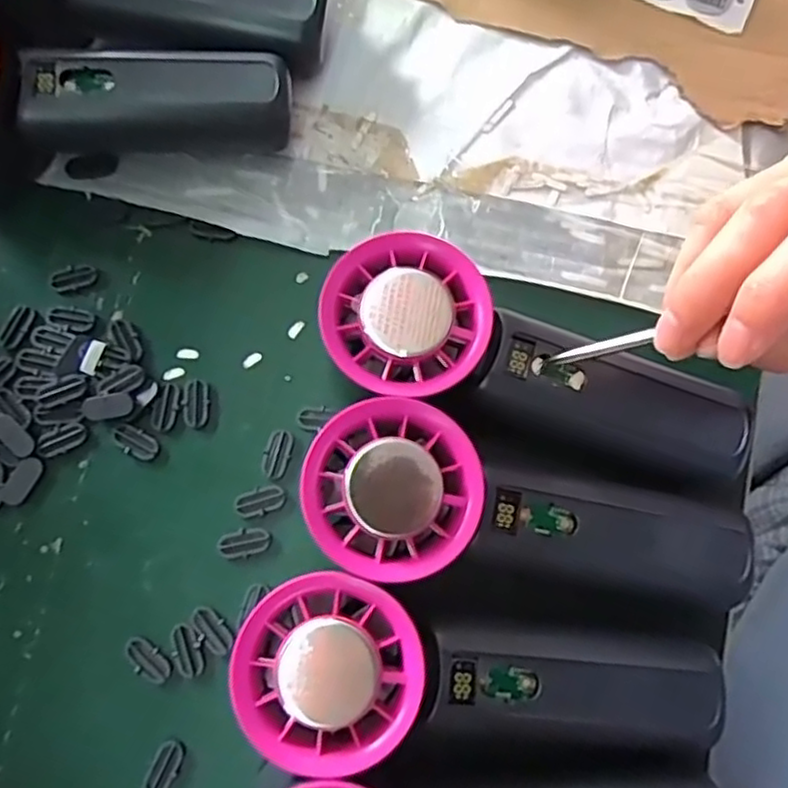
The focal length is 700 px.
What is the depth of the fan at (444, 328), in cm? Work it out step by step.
Endpoints: (319, 295), (746, 411)
Actual size ≈ 16.0 cm
Size in pixels = √((746 − 319)² + (411 − 295)²) = 442 px
Distance from the camera = focal length × actual size / size in pixels = 700 × 16.0 / 442 = 25.3 cm
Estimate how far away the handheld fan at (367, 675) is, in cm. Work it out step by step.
Endpoints: (228, 675), (721, 675)
Actual size ≈ 16.3 cm
Size in pixels = 721 − 228 = 493 px
Distance from the camera = focal length × actual size / size in pixels = 700 × 16.3 / 493 = 23.1 cm
